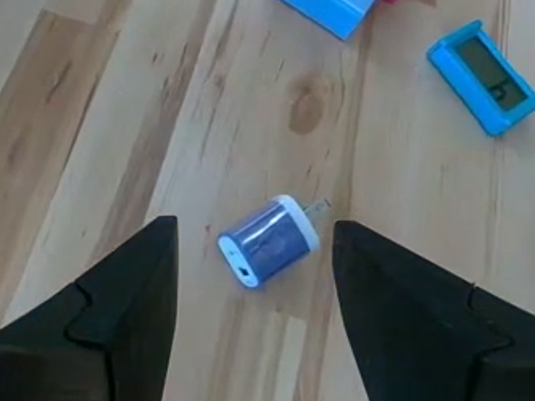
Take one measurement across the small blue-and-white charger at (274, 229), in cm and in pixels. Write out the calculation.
True size ≈ 2.6 cm
Edge pixels: (262, 209), (294, 259)
Apparent size = √((294 − 262)² + (259 − 209)²) = 59 px
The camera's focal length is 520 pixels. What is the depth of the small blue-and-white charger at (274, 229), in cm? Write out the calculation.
Distance from the camera = focal length × true size ÷ apparent size = 520 × 2.6 ÷ 59 = 22.9 cm
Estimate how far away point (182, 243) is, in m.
0.249
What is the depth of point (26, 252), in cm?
23.5
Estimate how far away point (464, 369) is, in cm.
6.0
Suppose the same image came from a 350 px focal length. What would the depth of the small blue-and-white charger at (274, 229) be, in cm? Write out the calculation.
Distance from the camera = focal length × true size ÷ apparent size = 350 × 2.6 ÷ 59 = 15.4 cm
